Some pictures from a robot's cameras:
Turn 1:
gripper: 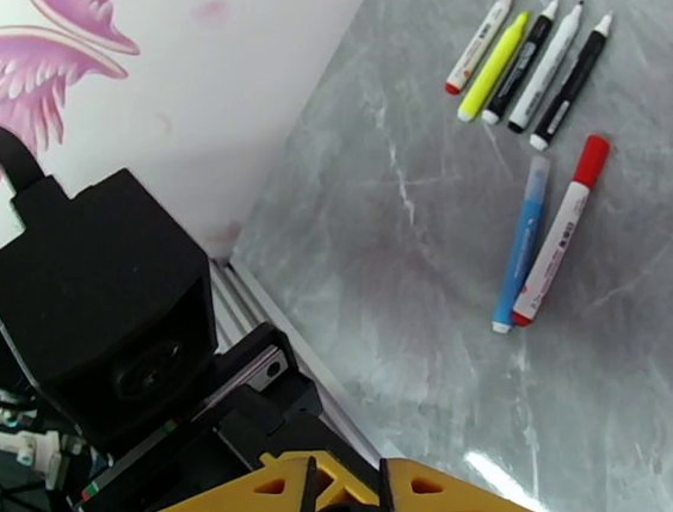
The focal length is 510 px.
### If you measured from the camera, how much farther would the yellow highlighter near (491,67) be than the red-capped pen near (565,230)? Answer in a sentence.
My estimate is 9.0 cm.

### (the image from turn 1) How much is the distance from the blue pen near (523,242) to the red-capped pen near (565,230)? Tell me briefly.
Around 3.5 cm, point to point.

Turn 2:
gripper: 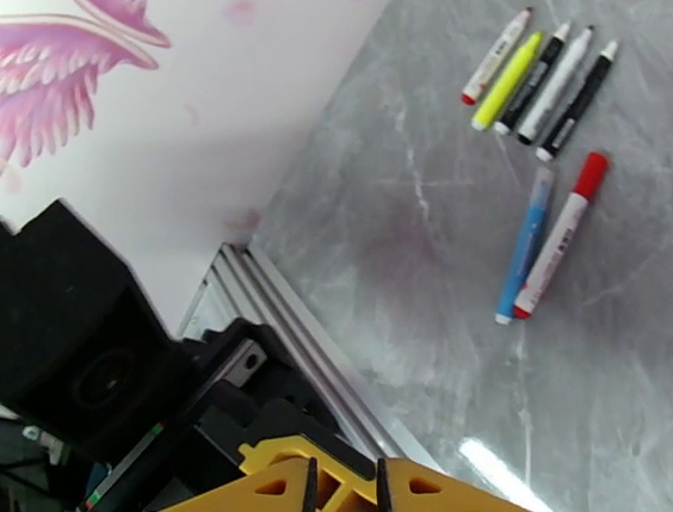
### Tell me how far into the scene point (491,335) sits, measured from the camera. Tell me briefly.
Somewhere near 40.0 cm.

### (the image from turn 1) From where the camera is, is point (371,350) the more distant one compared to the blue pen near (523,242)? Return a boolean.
true

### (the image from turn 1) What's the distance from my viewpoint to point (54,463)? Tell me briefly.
Close to 109.5 cm.

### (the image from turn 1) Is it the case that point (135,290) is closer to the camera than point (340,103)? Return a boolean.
true

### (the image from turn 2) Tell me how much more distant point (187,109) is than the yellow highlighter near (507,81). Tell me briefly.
by 22.8 cm

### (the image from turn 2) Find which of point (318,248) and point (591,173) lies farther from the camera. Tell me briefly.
Point (318,248), by depth.

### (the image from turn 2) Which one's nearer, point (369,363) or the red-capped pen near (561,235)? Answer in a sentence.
The closer one is the red-capped pen near (561,235).

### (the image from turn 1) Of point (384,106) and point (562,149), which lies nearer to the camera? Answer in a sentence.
That would be point (562,149).

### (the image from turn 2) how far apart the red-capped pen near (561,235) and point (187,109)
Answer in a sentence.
That's roughly 53.0 cm.

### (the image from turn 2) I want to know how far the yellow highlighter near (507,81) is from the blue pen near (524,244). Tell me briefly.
Around 16.8 cm.

